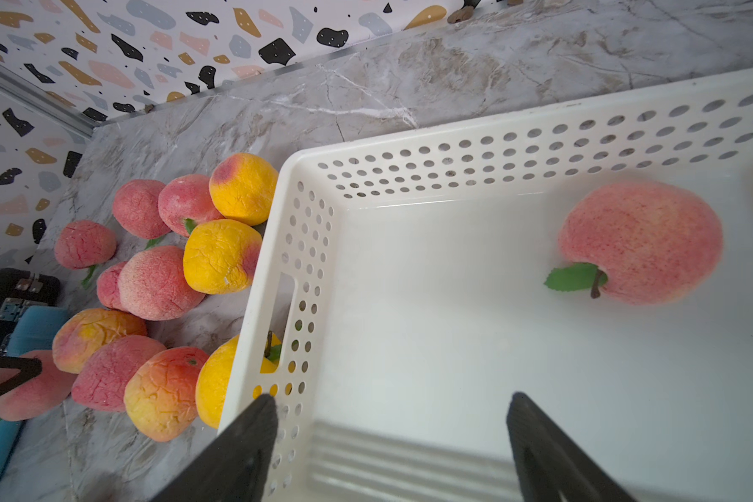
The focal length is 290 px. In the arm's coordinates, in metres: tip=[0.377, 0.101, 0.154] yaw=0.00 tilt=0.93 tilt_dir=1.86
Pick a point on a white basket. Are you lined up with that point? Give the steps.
White basket: at (430, 326)
Where the gripper would land if it went straight down: (457, 394)
Error right in the picture: about -0.017 m
Error up in the picture: about 0.046 m
Picture right, in the arm's axes = (cos(yaw), sin(yaw)) = (cos(0.00), sin(0.00)) = (1.000, 0.000)
Picture up, in the arm's axes = (-sin(yaw), cos(yaw)) = (0.000, 1.000)
Move = error right * picture right + error up * picture up = -0.017 * (1.000, 0.000) + 0.046 * (0.000, 1.000) = (-0.017, 0.046) m
Goal = tip + move = (0.377, 0.101) + (-0.017, 0.046) = (0.360, 0.147) m
Length of the move = sqrt((-0.017)^2 + 0.046^2) = 0.049 m
Lined up (within 0.02 m)? 0.049 >= 0.02, so no
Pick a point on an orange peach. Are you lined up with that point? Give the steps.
Orange peach: at (159, 391)
Where the gripper would land if it went straight down: (457, 394)
Error right in the picture: about -0.231 m
Error up in the picture: about -0.002 m
Picture right, in the arm's axes = (cos(yaw), sin(yaw)) = (cos(0.00), sin(0.00)) = (1.000, 0.000)
Picture up, in the arm's axes = (-sin(yaw), cos(yaw)) = (0.000, 1.000)
Move = error right * picture right + error up * picture up = -0.231 * (1.000, 0.000) + (-0.002) * (0.000, 1.000) = (-0.231, -0.002) m
Goal = tip + move = (0.377, 0.101) + (-0.231, -0.002) = (0.146, 0.099) m
Length of the move = sqrt((-0.231)^2 + (-0.002)^2) = 0.231 m
Lined up (within 0.02 m)? 0.231 >= 0.02, so no
